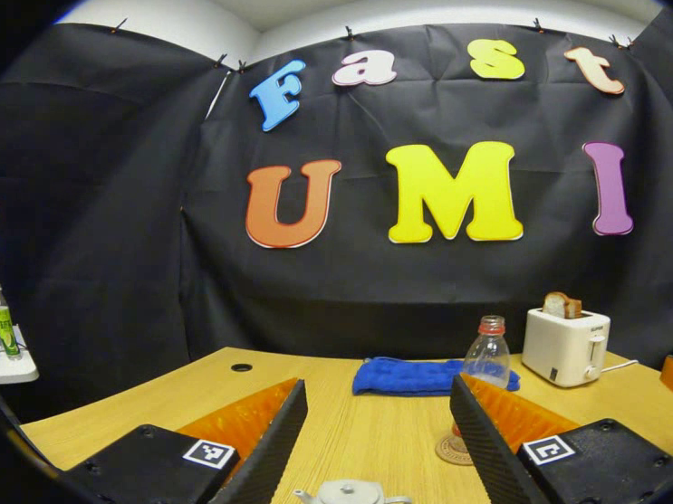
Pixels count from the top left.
Range to the surface at (251, 147)?
Answer:
Its depth is about 948 millimetres.
Less than 1900 millimetres from the camera: is that where the surface at (177, 240) is? True or false?
Answer:
true
From the camera, how far is the surface at (323, 290)?
Answer:
It's 750 millimetres away.
the depth at the surface at (437, 153)?
Answer:
Approximately 717 millimetres.
Depth of the surface at (335, 136) from the viewer?
Answer:
Its depth is about 839 millimetres.
Estimate the camera's range to the surface at (341, 290).
Answer:
The camera is 736 millimetres from the surface at (341, 290).
For the log: distance between the surface at (445, 84) and the surface at (251, 147)?
Answer:
About 698 millimetres, straight-line.
